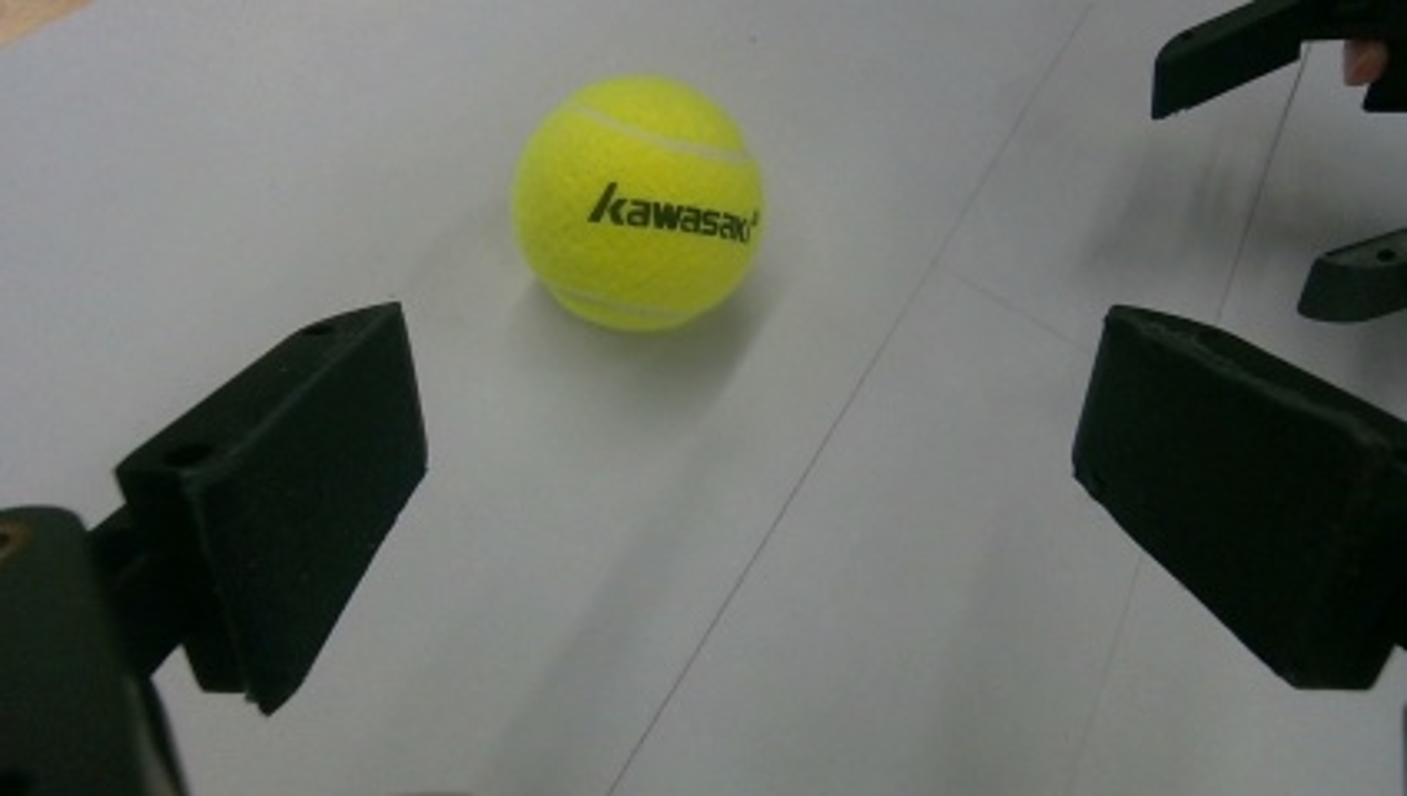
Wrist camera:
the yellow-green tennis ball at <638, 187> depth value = 17 cm
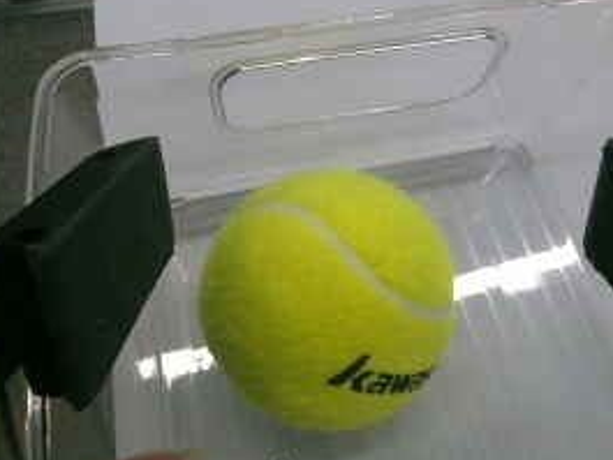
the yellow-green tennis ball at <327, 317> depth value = 11 cm
